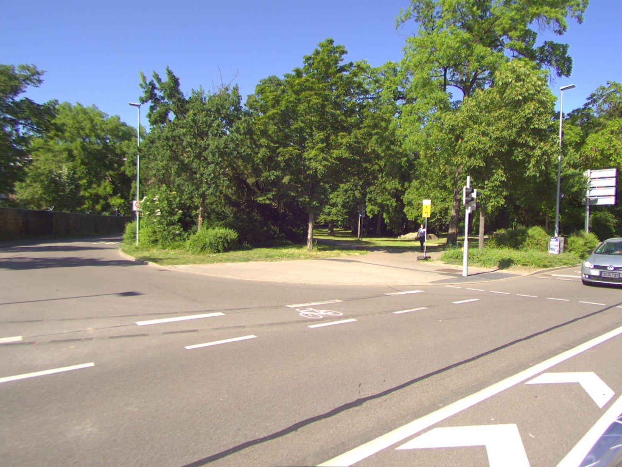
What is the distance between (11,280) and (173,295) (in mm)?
5319

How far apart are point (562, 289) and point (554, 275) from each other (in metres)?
4.12

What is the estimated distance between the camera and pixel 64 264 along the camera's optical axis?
48.5ft

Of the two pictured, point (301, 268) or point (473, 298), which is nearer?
point (473, 298)

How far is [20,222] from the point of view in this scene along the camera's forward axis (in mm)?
30596

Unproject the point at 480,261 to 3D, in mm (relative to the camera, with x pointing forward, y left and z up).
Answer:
(17147, -7589, -1217)

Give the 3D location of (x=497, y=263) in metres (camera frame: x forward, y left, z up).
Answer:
(16.54, -8.03, -1.26)

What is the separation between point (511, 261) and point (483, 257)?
120 cm

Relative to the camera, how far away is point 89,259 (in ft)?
56.9

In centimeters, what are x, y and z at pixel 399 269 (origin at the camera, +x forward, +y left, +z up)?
(1472, -339, -132)

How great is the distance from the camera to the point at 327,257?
19277 millimetres

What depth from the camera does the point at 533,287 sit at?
1082 centimetres

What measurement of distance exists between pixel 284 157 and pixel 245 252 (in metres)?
5.21

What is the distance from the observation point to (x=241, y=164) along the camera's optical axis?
22.9 metres

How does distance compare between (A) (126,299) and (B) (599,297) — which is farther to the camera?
(B) (599,297)

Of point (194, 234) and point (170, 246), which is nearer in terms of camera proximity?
point (170, 246)

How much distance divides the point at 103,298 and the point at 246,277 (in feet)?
15.7

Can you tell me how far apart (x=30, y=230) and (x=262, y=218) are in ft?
64.8

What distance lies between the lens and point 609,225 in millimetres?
28342

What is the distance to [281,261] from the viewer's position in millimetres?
17313

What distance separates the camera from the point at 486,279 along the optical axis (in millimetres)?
12592

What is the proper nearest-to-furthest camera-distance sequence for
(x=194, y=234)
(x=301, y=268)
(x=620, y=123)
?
(x=301, y=268) < (x=194, y=234) < (x=620, y=123)

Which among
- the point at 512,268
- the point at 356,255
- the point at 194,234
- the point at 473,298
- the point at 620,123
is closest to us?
the point at 473,298
